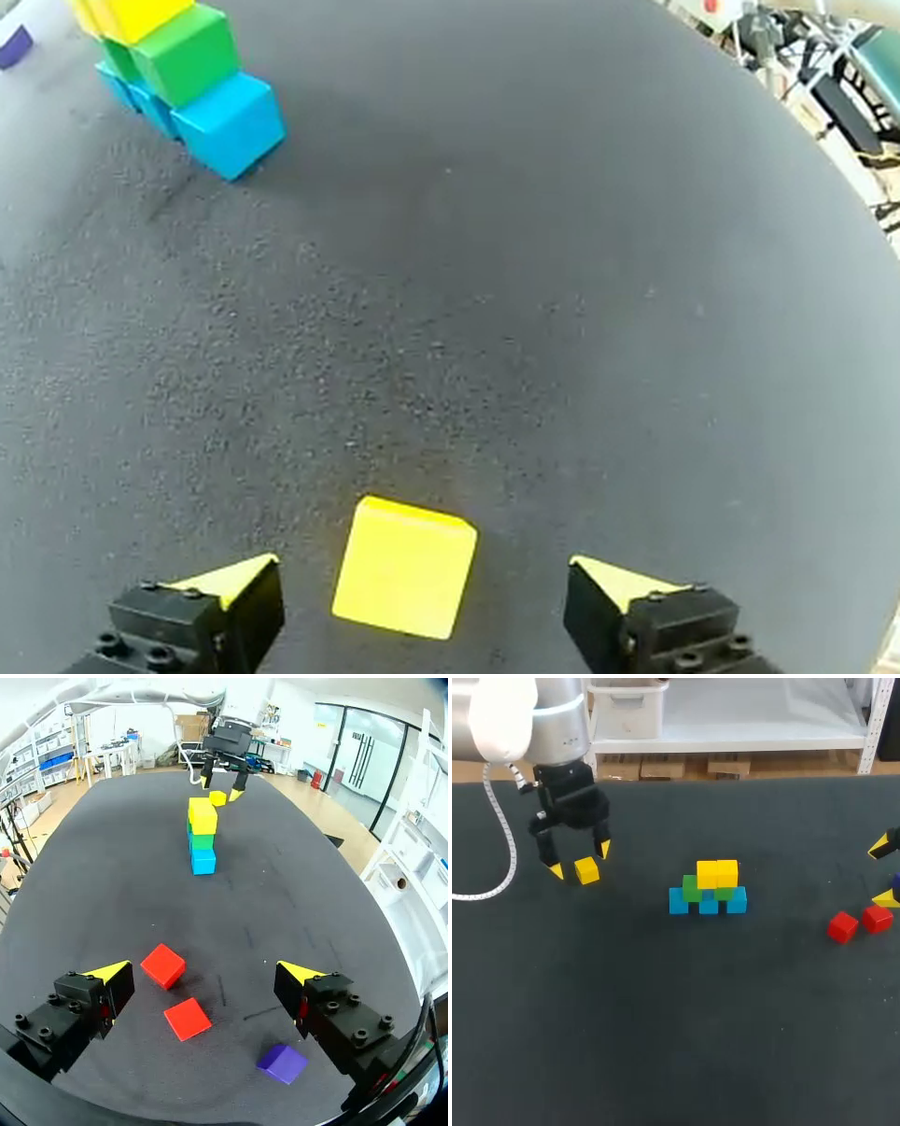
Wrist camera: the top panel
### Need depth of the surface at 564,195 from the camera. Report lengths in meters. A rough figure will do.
0.17 meters.

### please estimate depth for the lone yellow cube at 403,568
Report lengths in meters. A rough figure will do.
0.10 meters.

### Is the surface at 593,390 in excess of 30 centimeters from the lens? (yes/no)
No.

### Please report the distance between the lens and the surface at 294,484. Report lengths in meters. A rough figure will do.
0.13 meters.

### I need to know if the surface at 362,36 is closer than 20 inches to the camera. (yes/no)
Yes.

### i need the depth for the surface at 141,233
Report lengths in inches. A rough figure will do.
6 inches.

